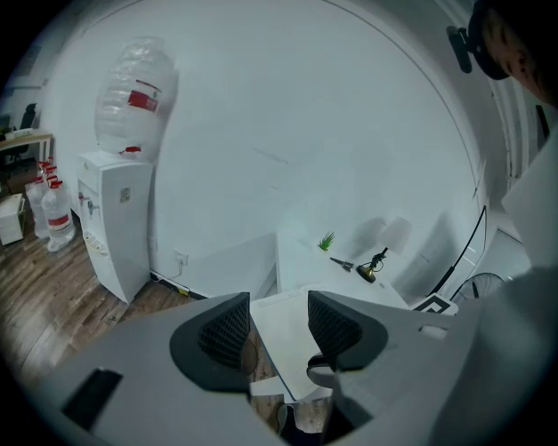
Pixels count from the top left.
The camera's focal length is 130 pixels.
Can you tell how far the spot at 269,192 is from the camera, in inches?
I'd estimate 23 inches.
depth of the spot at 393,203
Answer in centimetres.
It's about 63 centimetres away.
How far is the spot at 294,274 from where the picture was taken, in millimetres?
It's 423 millimetres away.
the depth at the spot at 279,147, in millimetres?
It's 515 millimetres away.
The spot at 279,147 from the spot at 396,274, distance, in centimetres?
I get 128 centimetres.
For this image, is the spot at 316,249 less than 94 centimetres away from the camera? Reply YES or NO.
YES
